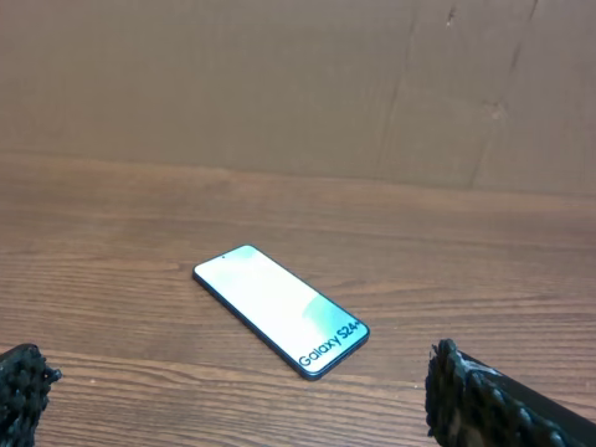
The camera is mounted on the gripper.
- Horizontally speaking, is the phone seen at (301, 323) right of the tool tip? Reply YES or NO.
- YES
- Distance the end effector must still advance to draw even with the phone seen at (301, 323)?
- About 192 mm.
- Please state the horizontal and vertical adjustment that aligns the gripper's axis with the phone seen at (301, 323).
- 48 mm right, 148 mm down.
